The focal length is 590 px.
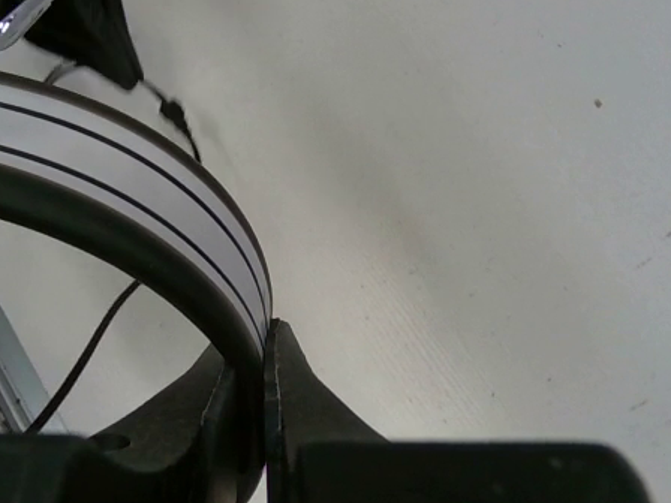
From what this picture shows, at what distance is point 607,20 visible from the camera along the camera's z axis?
0.49 m

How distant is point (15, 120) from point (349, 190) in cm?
37.6

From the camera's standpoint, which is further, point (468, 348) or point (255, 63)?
point (255, 63)

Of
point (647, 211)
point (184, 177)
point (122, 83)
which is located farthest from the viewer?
point (647, 211)

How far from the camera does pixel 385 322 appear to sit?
44.3cm

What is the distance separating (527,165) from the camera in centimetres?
46.8

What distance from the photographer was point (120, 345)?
1.427 ft

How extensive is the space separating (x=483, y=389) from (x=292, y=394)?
14.55 inches

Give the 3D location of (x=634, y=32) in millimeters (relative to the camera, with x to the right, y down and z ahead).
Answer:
(235, -173, 489)

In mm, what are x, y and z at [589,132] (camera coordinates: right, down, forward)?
(195, -92, 473)

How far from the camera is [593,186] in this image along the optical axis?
1.528 feet

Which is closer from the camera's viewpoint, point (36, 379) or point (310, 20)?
point (36, 379)

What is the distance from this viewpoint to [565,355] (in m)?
0.44

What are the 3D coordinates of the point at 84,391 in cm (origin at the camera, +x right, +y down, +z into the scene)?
(-19.1, 10.7, 42.8)

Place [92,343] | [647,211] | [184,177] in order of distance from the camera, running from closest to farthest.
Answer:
1. [184,177]
2. [92,343]
3. [647,211]

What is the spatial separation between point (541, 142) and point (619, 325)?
14.9 cm

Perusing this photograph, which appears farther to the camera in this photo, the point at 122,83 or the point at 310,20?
the point at 310,20

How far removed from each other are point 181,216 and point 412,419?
36.3cm

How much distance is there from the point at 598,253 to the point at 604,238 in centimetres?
1.2

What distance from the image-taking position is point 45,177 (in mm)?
86

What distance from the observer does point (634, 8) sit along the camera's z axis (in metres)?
0.49

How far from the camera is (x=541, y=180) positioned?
0.47 metres

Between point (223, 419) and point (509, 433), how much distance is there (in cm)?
38.9
